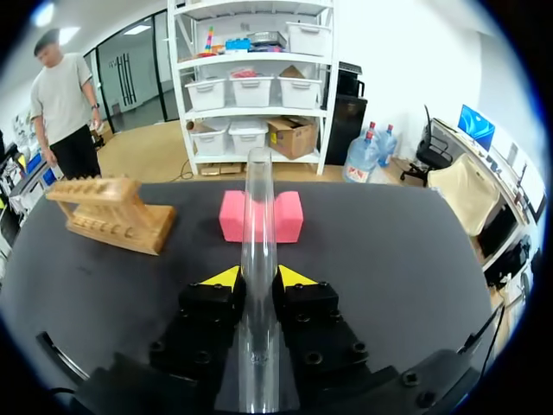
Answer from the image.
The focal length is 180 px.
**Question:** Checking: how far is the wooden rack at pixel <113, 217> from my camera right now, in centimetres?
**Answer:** 18.4 centimetres

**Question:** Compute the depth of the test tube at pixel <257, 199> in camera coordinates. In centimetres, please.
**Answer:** 13.0 centimetres

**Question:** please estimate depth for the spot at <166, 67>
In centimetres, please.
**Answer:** 218.8 centimetres

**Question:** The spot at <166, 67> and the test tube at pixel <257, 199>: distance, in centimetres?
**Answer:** 353.5 centimetres

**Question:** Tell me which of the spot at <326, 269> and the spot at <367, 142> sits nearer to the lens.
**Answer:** the spot at <326, 269>

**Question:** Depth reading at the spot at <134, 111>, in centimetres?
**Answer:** 266.9 centimetres

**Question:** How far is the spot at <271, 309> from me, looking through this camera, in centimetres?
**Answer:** 9.1 centimetres

